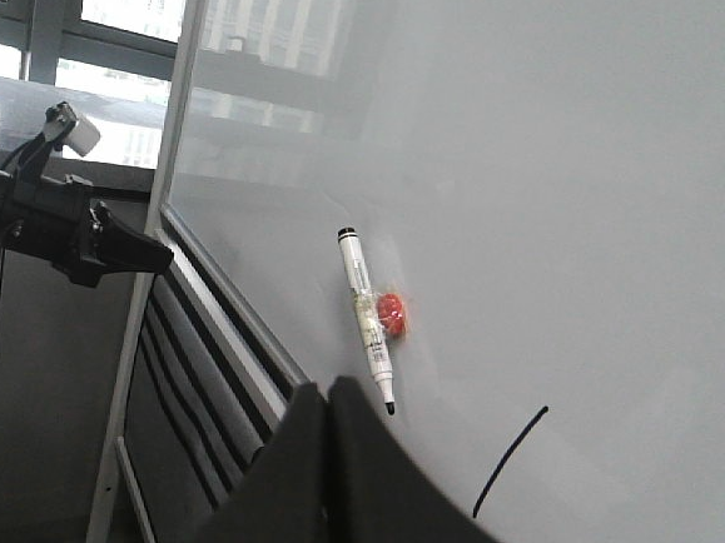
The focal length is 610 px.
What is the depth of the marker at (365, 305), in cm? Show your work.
Real size ~ 13.4 cm
Opposite edges: (346, 228), (392, 414)
Size in the image = sqrt((392 - 346)**2 + (414 - 228)**2) = 192 px
Distance from the camera = focal length * real size / size in the image = 610 * 13.4 / 192 = 42.6 cm
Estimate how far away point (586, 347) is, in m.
0.300
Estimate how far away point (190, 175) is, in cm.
80.9
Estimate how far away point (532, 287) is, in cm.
32.9
